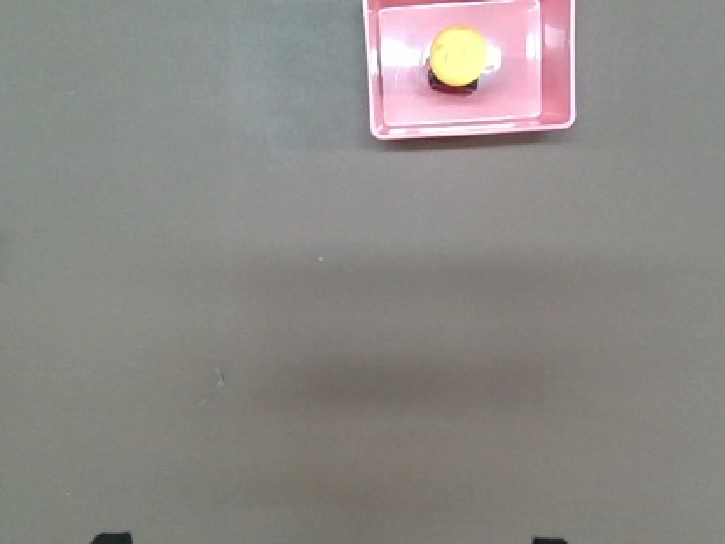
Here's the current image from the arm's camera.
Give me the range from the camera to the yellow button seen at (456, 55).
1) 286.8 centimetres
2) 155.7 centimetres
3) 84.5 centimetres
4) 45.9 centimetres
4
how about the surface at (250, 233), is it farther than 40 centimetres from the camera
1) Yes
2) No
1
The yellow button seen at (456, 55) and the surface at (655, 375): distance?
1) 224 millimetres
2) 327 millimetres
2
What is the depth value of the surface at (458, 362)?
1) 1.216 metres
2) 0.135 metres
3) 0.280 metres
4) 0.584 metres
4
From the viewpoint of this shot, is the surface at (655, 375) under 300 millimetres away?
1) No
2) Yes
1
